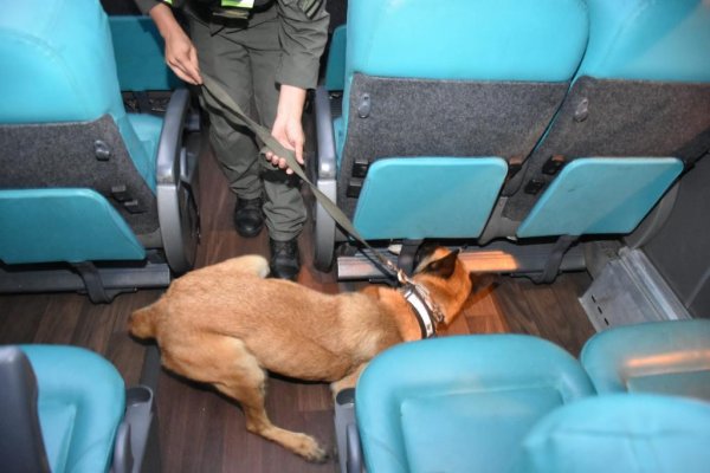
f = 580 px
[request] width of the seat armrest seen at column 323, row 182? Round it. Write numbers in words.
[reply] Five centimetres.
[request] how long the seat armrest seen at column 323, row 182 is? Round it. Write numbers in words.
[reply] Forty-seven centimetres.
